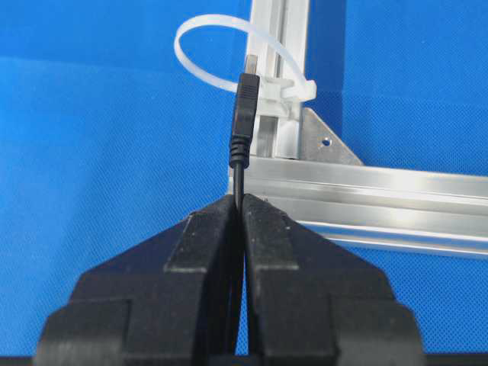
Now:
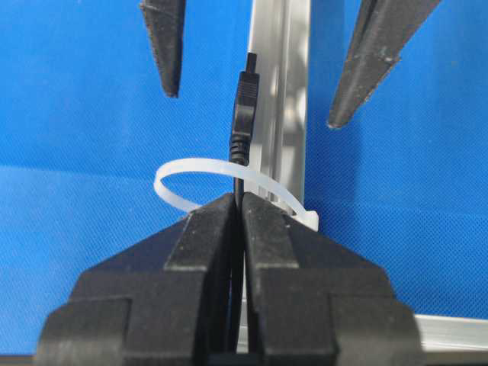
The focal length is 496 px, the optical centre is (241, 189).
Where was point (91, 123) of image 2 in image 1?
[118, 26]
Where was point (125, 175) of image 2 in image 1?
[149, 71]
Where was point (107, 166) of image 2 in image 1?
[133, 63]
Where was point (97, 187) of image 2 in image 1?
[123, 81]
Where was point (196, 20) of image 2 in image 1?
out of view
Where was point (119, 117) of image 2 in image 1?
[143, 20]
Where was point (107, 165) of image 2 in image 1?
[132, 62]
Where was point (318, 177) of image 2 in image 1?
[328, 71]
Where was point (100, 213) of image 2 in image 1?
[126, 103]
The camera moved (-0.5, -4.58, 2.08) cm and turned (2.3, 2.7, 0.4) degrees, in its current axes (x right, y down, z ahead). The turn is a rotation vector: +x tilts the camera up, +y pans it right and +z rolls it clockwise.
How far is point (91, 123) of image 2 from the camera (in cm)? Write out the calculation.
Match in image 1: (118, 26)
Lens distortion: small
With the camera's turn undone = (118, 26) rotated by (-2.3, -2.7, -0.4) degrees = (93, 47)
Disparity in y = 47 − 123 = -76 px
Pixels from centre = 47 − 189 = -142 px
Depth = (focal length × move down − pixels from centre × move ahead) / disparity = (496 × (-4.58) − (-142) × 2.08) / (-76) = (-2271.68 − (-295.36)) / (-76) = -1976.32 / (-76) = 26.0 cm
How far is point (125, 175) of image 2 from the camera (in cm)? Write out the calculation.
Match in image 1: (149, 71)
Lens distortion: small
With the camera's turn undone = (149, 71) rotated by (-2.3, -2.7, -0.4) degrees = (125, 92)
Disparity in y = 92 − 175 = -83 px
Pixels from centre = 92 − 189 = -97 px
Depth = (focal length × move down − pixels from centre × move ahead) / disparity = (496 × (-4.58) − (-97) × 2.08) / (-83) = (-2271.68 − (-201.76)) / (-83) = -2069.92 / (-83) = 24.9 cm
